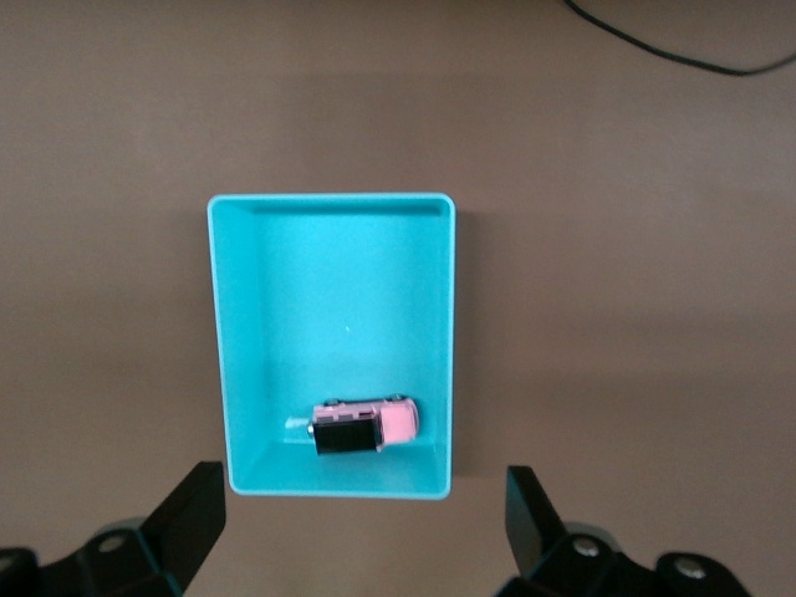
Operator: Is the bin at (336, 299) at a distance of less than 71 cm from the tips of the gripper fingers?
Robot: Yes.
